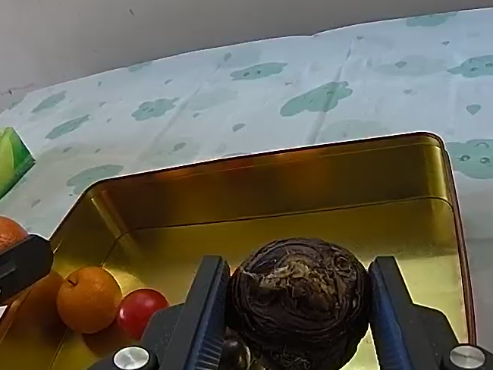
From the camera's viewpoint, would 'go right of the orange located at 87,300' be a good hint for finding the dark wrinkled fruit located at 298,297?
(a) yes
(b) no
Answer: a
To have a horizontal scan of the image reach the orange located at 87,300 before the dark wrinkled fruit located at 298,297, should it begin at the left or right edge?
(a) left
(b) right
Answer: a
